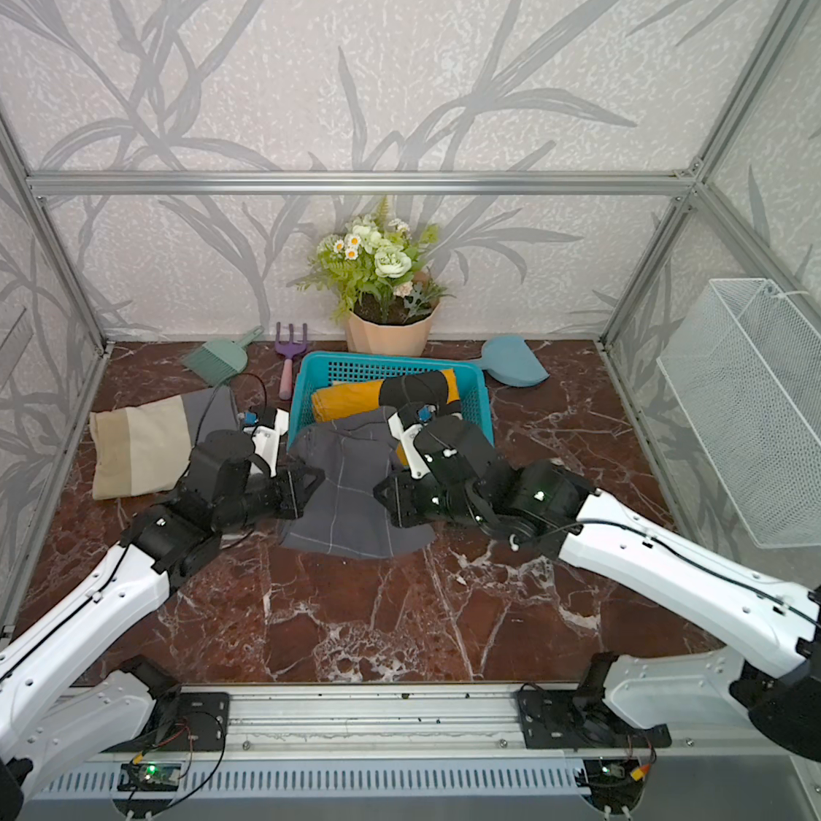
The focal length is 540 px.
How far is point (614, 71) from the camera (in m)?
0.85
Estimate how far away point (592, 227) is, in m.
1.07
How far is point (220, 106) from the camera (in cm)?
88.7
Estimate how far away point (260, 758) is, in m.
0.73
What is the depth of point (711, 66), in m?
0.84
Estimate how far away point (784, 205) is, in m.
0.81
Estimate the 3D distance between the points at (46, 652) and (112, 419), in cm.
65.1
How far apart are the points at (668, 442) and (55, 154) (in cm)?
128.4
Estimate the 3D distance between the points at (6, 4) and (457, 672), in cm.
116.7
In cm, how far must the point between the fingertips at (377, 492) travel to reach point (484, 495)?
22.5
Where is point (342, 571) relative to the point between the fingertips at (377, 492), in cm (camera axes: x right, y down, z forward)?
-4.5, 16.2, 15.2
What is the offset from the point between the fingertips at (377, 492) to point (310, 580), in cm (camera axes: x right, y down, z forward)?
-9.8, 17.2, 13.9
